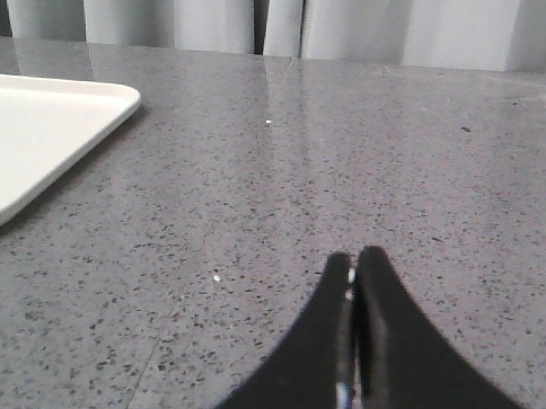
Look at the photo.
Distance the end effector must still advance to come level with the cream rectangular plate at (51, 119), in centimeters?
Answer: 29 cm.
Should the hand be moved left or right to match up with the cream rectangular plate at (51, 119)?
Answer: Left.
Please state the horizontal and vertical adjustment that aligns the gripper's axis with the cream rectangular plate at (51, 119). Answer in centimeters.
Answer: Left by 23 cm and down by 6 cm.
